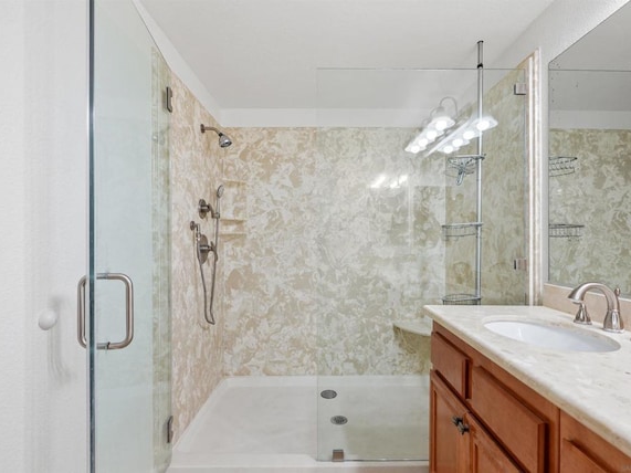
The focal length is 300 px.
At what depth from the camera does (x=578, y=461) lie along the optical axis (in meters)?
0.55

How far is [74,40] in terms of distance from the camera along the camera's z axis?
1.12 m

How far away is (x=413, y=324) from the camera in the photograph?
1875 mm

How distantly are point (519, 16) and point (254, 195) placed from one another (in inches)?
83.3

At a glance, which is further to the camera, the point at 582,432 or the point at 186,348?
the point at 186,348

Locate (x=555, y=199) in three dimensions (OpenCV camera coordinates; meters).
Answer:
(1.13, -0.18, 1.41)

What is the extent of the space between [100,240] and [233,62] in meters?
1.65

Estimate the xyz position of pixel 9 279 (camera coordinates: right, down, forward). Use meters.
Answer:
(-0.84, 0.12, 0.86)

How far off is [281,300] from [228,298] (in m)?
0.47

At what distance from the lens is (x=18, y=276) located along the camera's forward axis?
0.88m

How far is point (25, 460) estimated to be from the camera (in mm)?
897

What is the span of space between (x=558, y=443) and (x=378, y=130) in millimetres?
1654

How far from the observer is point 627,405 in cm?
54

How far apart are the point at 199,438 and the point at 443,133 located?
8.05ft

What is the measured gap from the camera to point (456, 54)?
6.16ft

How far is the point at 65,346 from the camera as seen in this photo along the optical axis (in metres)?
1.05

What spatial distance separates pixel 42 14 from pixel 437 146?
1831 millimetres

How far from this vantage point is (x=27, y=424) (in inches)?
35.5

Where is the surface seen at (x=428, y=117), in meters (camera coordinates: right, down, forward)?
(0.70, -0.73, 1.87)

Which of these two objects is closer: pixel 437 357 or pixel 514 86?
pixel 437 357

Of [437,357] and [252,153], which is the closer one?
[437,357]

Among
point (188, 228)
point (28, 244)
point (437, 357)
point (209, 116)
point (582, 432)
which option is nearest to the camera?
point (582, 432)

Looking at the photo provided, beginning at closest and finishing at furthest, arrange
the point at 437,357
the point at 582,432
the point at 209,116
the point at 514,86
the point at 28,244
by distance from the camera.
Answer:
the point at 582,432 → the point at 28,244 → the point at 437,357 → the point at 514,86 → the point at 209,116
